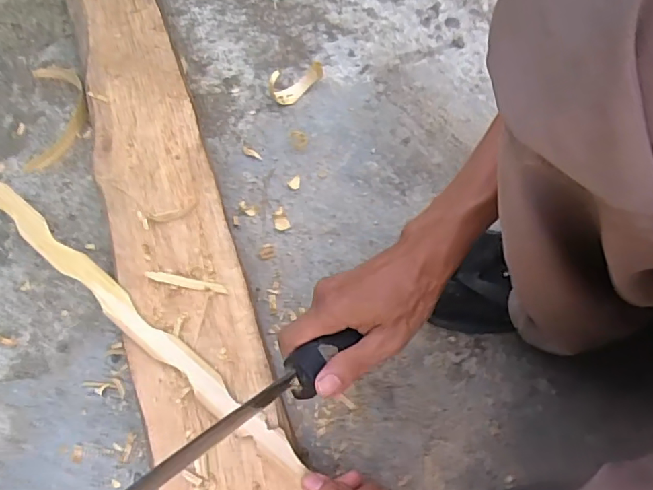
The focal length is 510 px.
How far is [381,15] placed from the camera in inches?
27.62

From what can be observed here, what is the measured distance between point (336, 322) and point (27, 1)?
2.227 feet

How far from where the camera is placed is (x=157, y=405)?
440 mm

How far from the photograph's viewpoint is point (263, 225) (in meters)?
0.565

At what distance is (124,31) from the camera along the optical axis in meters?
0.605

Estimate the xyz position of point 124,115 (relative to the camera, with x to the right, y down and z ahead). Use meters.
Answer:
(-0.226, -0.145, 0.560)

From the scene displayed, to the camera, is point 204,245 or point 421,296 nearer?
point 421,296

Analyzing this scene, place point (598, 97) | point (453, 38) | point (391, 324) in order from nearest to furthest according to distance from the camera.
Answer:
point (598, 97)
point (391, 324)
point (453, 38)

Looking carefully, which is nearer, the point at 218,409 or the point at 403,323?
the point at 403,323

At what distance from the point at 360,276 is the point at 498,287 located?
167 millimetres

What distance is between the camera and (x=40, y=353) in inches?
19.82

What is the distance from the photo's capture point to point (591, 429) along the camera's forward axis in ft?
1.603

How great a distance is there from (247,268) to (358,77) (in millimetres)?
295

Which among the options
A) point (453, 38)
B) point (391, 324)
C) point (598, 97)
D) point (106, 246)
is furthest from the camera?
point (453, 38)

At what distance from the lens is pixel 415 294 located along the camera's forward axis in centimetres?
37.7

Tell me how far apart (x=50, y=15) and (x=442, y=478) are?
75.5cm

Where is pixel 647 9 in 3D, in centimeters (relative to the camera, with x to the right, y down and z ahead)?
(8.1, -6.0, 13.1)

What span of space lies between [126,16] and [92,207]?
0.244 meters

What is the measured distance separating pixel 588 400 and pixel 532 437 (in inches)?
2.65

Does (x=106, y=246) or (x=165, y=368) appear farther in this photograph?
(x=106, y=246)

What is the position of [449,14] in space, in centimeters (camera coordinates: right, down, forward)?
(16.8, -31.6, 69.9)

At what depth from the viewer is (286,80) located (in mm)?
654

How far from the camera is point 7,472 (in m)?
0.458
